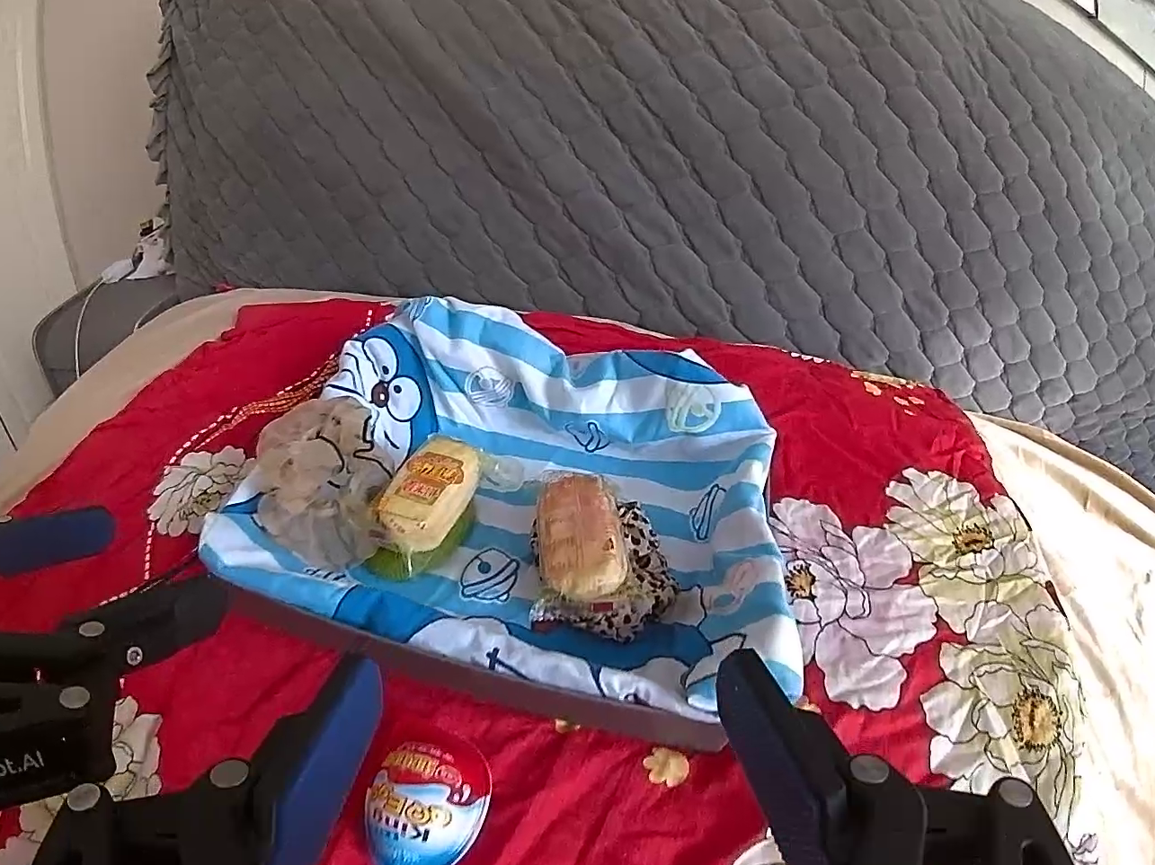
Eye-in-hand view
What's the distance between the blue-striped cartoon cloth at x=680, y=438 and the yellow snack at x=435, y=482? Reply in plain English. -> About 163 millimeters apart.
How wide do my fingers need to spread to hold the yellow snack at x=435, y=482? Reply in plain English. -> Something like 45 millimeters.
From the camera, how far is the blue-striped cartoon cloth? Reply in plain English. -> Roughly 358 millimeters.
